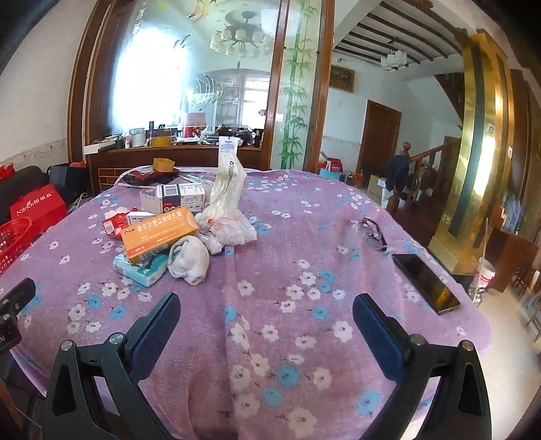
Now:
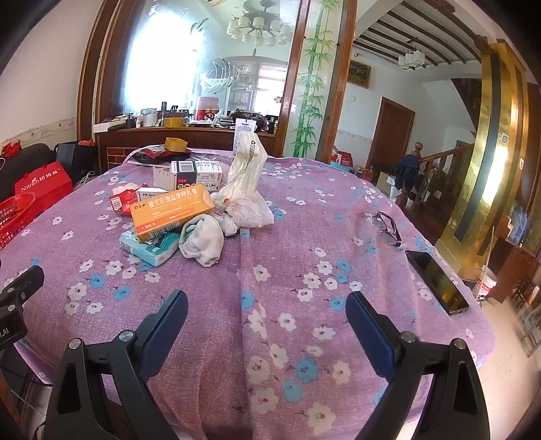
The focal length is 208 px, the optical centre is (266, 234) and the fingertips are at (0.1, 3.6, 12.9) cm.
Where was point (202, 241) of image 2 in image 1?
[188, 261]
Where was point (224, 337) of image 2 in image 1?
[209, 349]
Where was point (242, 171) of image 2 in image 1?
[224, 191]
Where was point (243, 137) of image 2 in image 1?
[222, 158]
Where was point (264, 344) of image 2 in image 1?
[246, 354]
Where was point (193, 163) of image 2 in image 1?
[177, 186]
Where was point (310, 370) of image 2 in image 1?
[291, 377]
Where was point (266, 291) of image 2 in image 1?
[250, 304]
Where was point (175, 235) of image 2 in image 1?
[163, 256]
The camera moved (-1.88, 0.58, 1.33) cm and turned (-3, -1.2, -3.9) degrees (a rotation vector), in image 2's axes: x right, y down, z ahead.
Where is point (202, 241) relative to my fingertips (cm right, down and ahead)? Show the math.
In image 1: (188, 261)
Lens distortion: too large to triangulate
Depth ≈ 21.4 cm
Right of the camera ≈ -6.8 cm
Down from the camera ≈ 0.8 cm
From the fingertips = (right, down, depth) − fingertips = (-6.8, 0.8, 21.4) − (0.1, 3.6, 12.9) = (-6.9, -2.8, 8.5) cm
Would closing now pinch that exact spot? no
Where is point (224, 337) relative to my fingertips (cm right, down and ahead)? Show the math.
In image 1: (209, 349)
Lens distortion: too large to triangulate
Depth ≈ 15.5 cm
Right of the camera ≈ -3.6 cm
Down from the camera ≈ 8.6 cm
From the fingertips = (right, down, depth) − fingertips = (-3.6, 8.6, 15.5) − (0.1, 3.6, 12.9) = (-3.7, 5.0, 2.6) cm
Would closing now pinch that exact spot? no
